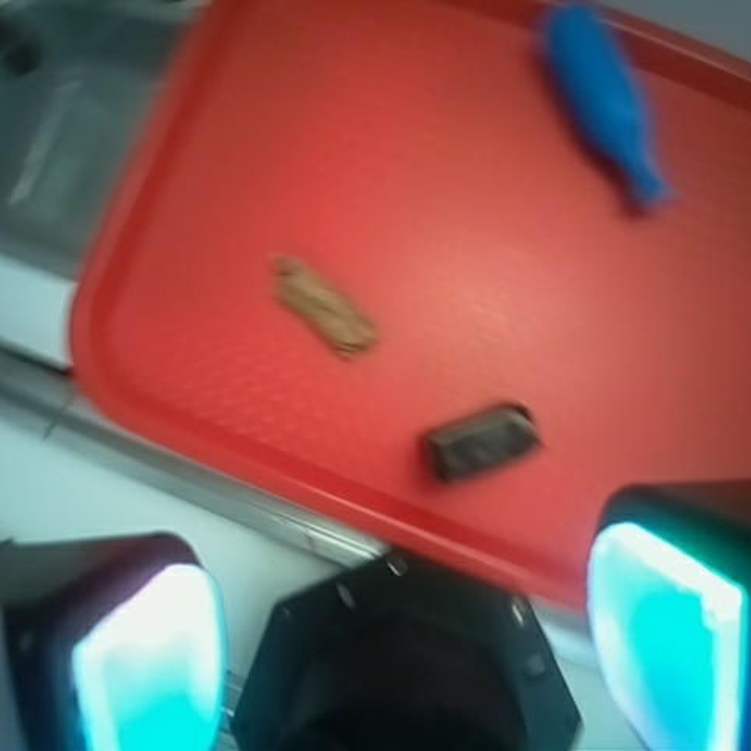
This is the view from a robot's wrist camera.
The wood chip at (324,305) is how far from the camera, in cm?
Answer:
25.6 cm
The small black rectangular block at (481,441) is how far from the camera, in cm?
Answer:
22.4 cm
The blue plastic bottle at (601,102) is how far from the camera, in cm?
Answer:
25.1 cm
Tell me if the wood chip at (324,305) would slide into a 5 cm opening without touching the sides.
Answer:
yes
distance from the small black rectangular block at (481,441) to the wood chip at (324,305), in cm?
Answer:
10.2 cm
